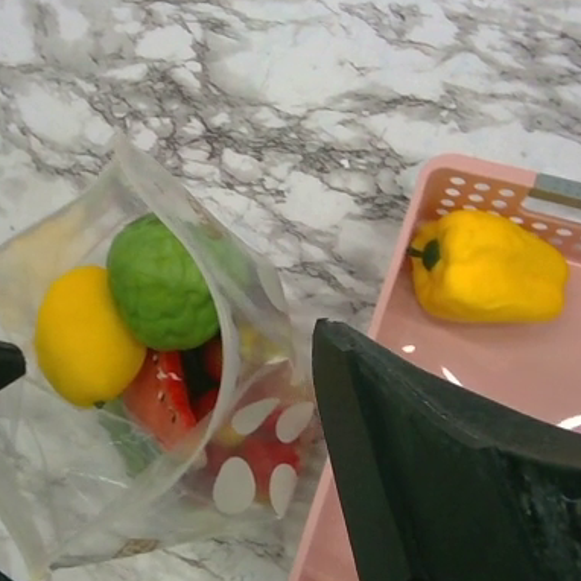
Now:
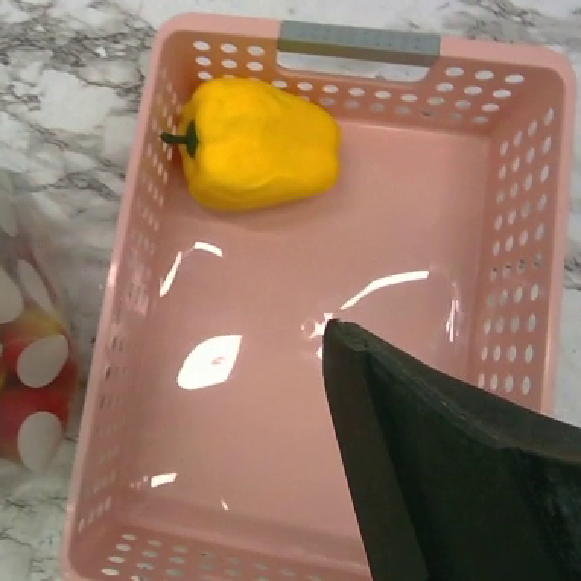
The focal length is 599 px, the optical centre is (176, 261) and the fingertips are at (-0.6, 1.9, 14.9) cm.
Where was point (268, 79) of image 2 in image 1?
[506, 215]
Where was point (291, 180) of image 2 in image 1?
[522, 307]
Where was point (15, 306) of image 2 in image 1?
[279, 372]
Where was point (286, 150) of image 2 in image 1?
[523, 281]
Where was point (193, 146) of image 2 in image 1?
[432, 262]
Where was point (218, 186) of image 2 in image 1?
[457, 302]
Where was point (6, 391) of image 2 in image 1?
[266, 440]
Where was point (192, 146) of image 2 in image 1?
[430, 262]
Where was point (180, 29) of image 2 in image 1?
[444, 166]
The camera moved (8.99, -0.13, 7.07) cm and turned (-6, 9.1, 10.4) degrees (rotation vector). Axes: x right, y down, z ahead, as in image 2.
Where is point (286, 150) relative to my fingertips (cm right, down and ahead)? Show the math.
In image 1: (523, 281)
Lens distortion: small
Without the rotation = (523, 281) rotated by (6, -9.1, -10.4) degrees = (401, 169)
Shift in x = 401 - 286 = 115 px
Pixels from centre = 401 - 176 = 225 px
Depth = (focal length * move right - pixels from centre * move ahead) / shift = (599 * 8.99 - 225 * 7.07) / 115 = (5385.01 - 1590.75) / 115 = 3794.26 / 115 = 33.0 cm
Right of the camera = (x - centre x) * depth / focal length = (286 - 176) * 33.0 / 599 = 6.1 cm
Down from the camera = (y - centre y) * depth / focal length = (150 - 261) * 33.0 / 599 = -6.1 cm
From the fingertips = (right, down, depth) - fingertips = (6.1, -6.1, 33.0) - (-0.6, 1.9, 14.9) = (6.7, -8.0, 18.1) cm
Would the fingertips close on that exact spot? no
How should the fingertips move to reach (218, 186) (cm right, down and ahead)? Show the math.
In image 1: (457, 302)
Lens distortion: small
Without the rotation = (457, 302) rotated by (6, -9.1, -10.4) degrees = (346, 199)
Shift in x = 346 - 218 = 128 px
Pixels from centre = 346 - 176 = 170 px
Depth = (focal length * move right - pixels from centre * move ahead) / shift = (599 * 8.99 - 170 * 7.07) / 128 = (5385.01 - 1201.9) / 128 = 4183.11 / 128 = 32.7 cm
Right of the camera = (x - centre x) * depth / focal length = (218 - 176) * 32.7 / 599 = 2.3 cm
Down from the camera = (y - centre y) * depth / focal length = (186 - 261) * 32.7 / 599 = -4.1 cm
From the fingertips = (right, down, depth) - fingertips = (2.3, -4.1, 32.7) - (-0.6, 1.9, 14.9) = (2.9, -6.0, 17.8) cm
Would the fingertips close on that exact spot? no
